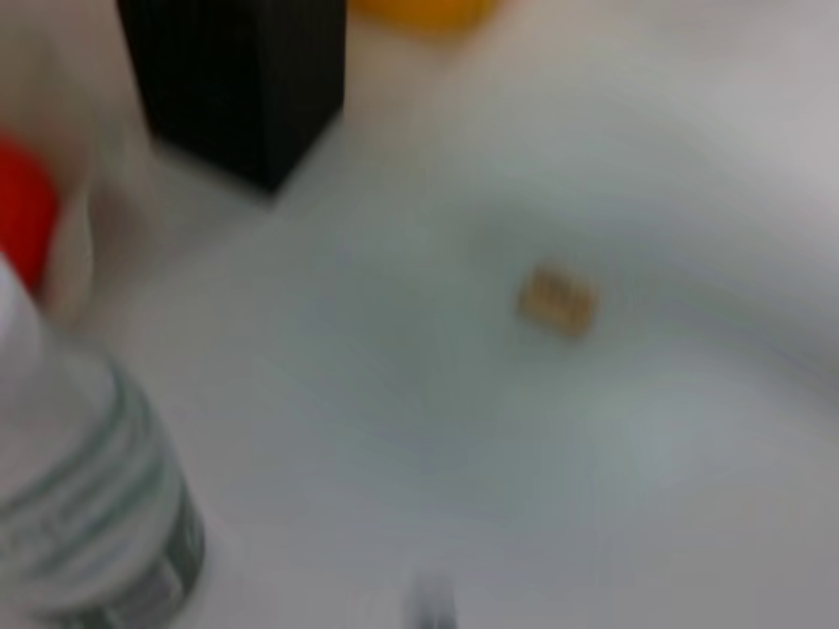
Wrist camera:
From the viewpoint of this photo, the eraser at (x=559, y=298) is 36.1 cm away.
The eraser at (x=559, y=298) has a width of 3.5 cm.
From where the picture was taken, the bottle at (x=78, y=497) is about 19.8 cm away.
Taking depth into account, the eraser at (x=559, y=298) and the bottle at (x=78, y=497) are 22.7 cm apart.
